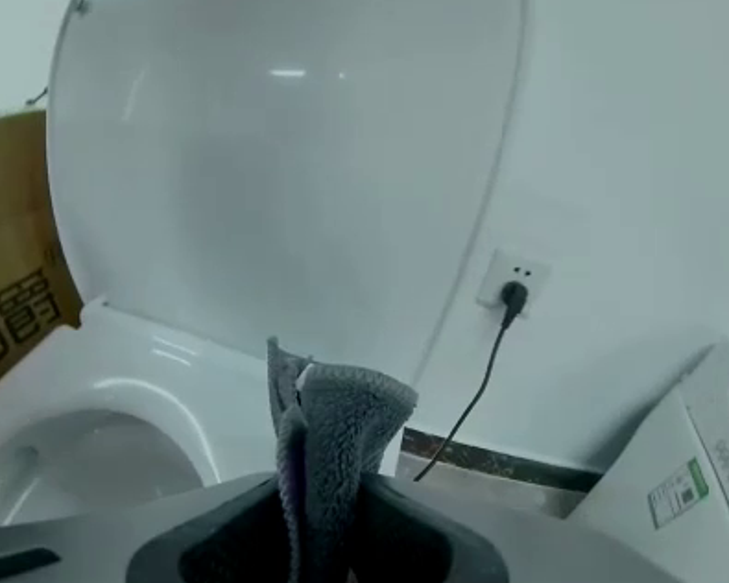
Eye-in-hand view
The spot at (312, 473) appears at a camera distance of 0.08 m.
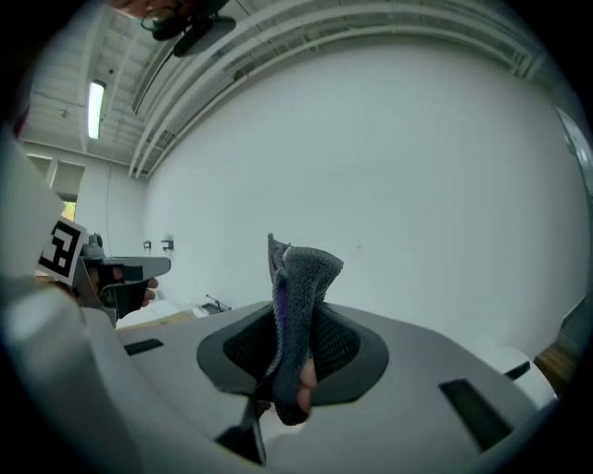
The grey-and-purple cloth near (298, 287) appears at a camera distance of 0.09 m.
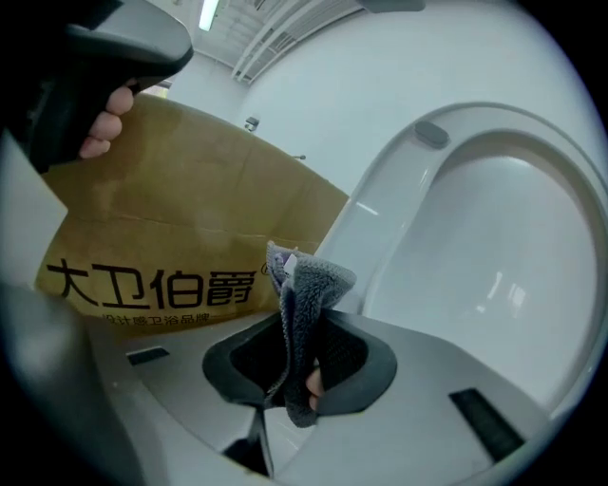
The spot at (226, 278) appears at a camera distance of 0.21 m.
